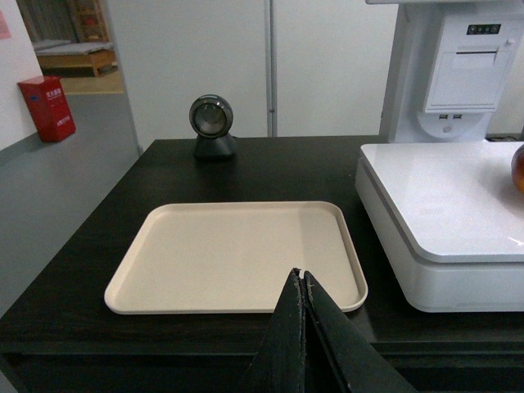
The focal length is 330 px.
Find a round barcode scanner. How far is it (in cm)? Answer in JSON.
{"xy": [210, 112], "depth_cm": 68.8}
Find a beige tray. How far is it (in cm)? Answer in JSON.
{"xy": [199, 257], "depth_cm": 45.1}
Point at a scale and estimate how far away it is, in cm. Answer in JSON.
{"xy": [431, 102], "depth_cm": 54.8}
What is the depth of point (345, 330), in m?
0.07
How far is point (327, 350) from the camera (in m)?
0.07
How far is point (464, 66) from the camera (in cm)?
52.1
